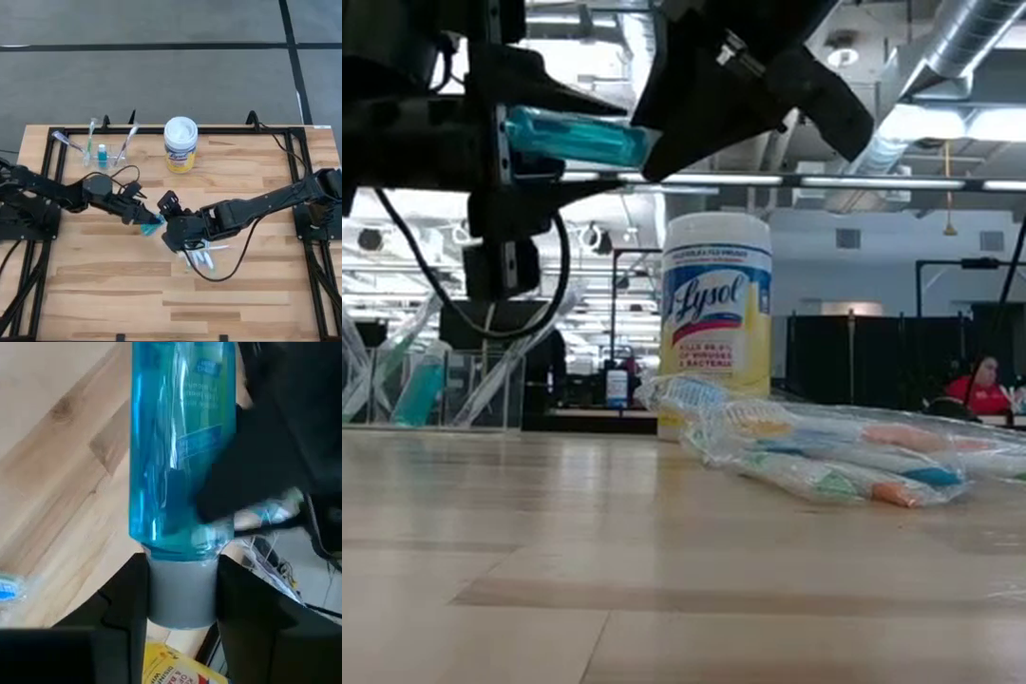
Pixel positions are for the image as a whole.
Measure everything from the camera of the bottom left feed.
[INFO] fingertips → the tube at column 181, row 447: 43 millimetres
